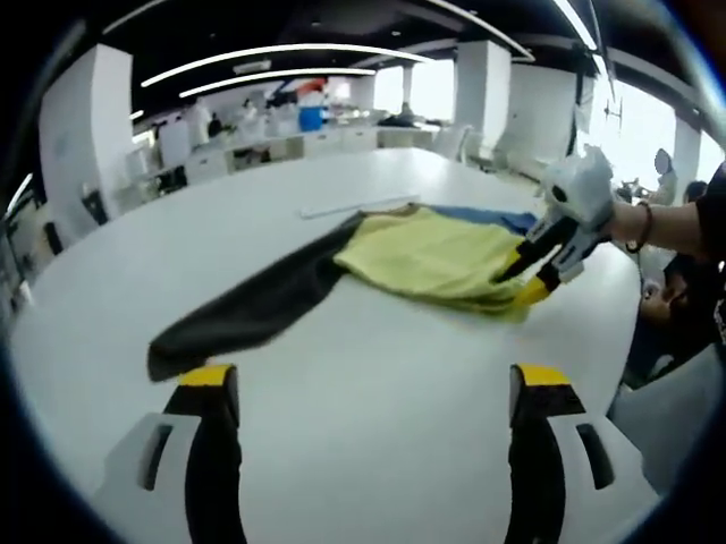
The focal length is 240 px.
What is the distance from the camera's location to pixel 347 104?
197.89 inches

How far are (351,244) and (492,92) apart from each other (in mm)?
4424

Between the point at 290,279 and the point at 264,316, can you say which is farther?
the point at 290,279

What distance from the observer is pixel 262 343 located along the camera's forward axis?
0.746ft

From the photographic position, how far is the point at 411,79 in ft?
14.209

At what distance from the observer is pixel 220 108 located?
3.841 meters

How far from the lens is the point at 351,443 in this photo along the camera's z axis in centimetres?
15.4

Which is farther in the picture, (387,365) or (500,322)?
(500,322)

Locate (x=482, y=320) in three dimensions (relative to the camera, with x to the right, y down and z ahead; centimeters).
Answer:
(13.2, 6.2, 26.1)

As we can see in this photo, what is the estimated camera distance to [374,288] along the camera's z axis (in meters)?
0.306

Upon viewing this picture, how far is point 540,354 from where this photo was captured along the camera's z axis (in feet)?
0.703

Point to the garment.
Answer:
(420, 255)

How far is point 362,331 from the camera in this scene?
0.819 feet

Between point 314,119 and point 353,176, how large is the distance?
1829 millimetres

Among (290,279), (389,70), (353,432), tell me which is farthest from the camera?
(389,70)

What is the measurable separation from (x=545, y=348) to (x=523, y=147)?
190.37 inches

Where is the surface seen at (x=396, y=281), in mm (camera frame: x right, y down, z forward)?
(31, 17, 303)

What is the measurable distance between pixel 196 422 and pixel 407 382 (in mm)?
208
